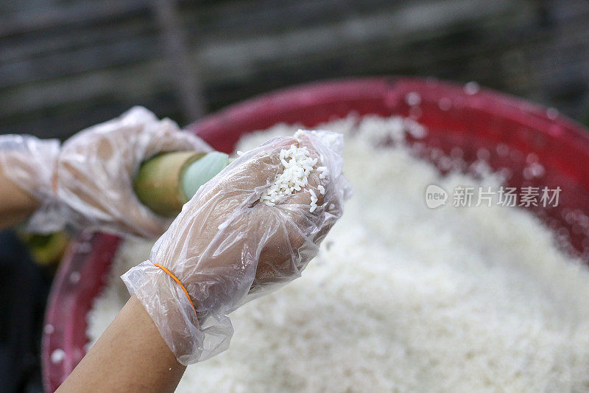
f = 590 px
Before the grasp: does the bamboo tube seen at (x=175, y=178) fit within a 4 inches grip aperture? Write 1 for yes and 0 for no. 1
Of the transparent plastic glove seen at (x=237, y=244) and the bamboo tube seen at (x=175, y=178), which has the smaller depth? The transparent plastic glove.
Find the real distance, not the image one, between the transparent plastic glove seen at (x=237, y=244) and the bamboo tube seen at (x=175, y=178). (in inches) 5 inches.
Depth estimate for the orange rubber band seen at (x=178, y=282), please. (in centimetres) 42 centimetres.
